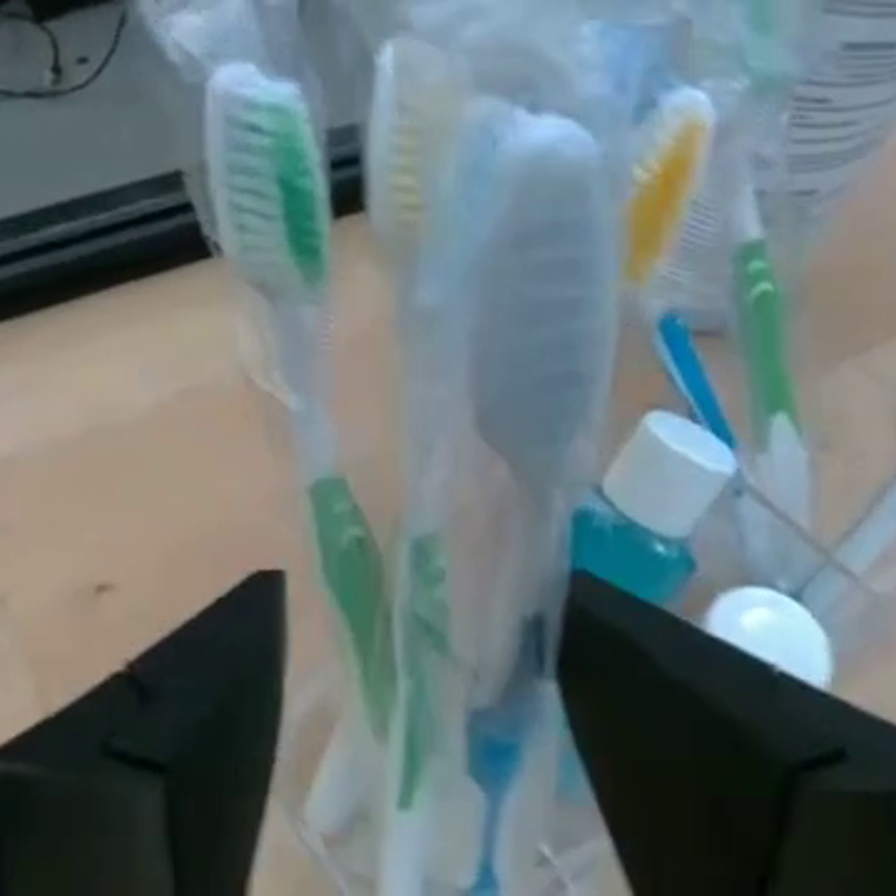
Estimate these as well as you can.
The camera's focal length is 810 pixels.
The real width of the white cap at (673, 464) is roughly 21 millimeters.
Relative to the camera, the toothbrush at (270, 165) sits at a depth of 105 millimeters.
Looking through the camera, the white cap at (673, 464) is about 174 millimeters away.
